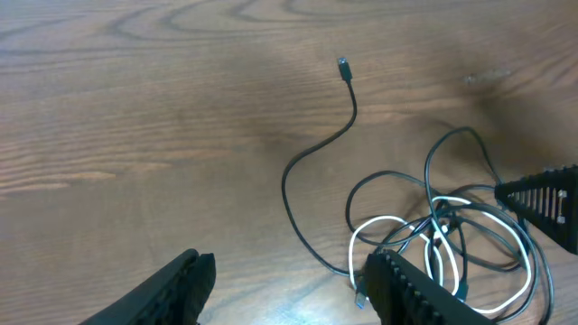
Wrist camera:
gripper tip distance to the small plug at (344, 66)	0.427 meters
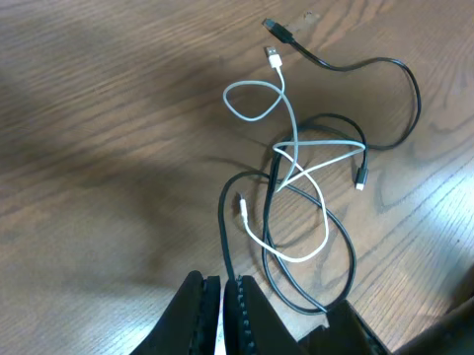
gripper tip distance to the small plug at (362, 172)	0.359 meters
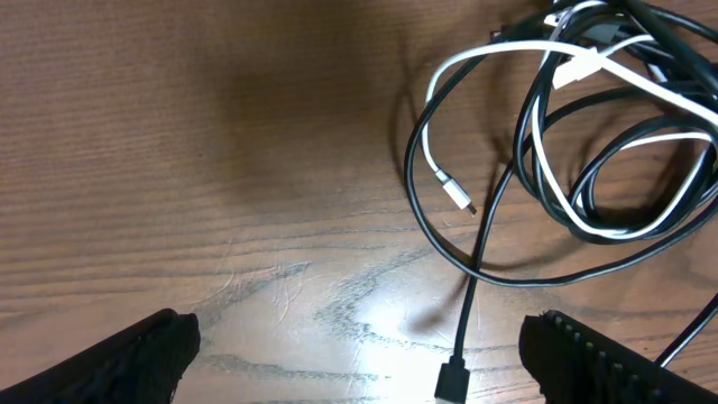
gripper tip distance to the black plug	0.133 meters
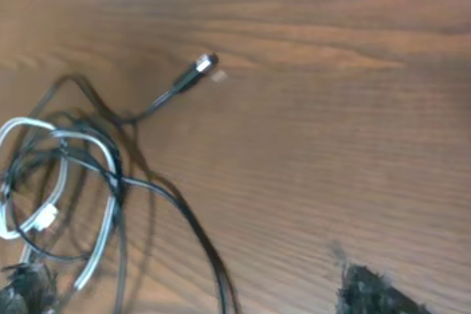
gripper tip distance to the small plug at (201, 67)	0.283 meters
